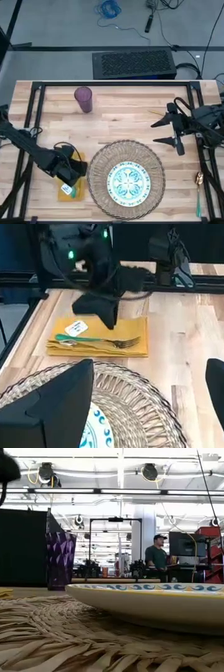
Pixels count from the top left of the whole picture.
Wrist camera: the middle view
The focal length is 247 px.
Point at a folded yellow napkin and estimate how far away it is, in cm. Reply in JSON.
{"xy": [132, 331], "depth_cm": 58.7}
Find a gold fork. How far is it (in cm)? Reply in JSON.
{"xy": [119, 343], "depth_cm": 55.6}
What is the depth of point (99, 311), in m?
0.42
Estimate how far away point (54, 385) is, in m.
0.08
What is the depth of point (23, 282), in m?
0.76
